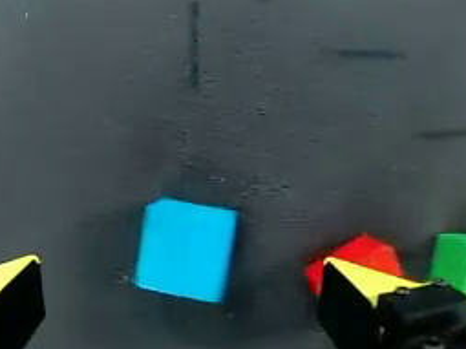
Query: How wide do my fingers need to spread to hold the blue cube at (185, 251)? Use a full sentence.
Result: The blue cube at (185, 251) measures 3.0 centimetres across.
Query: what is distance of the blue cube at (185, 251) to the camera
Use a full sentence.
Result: The estimated depth of the blue cube at (185, 251) from the camera is 12.5 centimetres.
